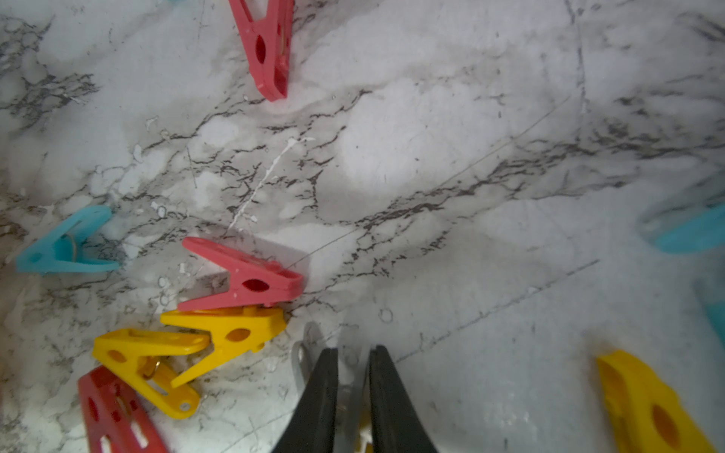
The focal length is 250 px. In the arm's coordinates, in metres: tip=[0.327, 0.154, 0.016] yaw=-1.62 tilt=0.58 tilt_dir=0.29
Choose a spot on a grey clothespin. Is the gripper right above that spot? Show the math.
Grey clothespin: at (352, 376)
Going straight down, the gripper lands at: (358, 356)
Error right in the image ≈ -0.003 m
Error up in the image ≈ -0.008 m
Image right, in the arm's axes = (cos(yaw), sin(yaw)) = (cos(-1.62), sin(-1.62)) = (-0.049, -0.999)
Image up, in the arm's axes = (-sin(yaw), cos(yaw)) = (0.999, -0.049)
Move = error right × image right + error up × image up = -0.003 × (-0.049, -0.999) + (-0.008) × (0.999, -0.049) = (-0.008, 0.003) m
Goal = tip + move = (0.327, 0.154) + (-0.008, 0.003) = (0.319, 0.157) m
Length of the move = √((-0.008)² + 0.003²) = 0.009 m
Lined up (within 0.02 m)? 0.009 < 0.02, so yes
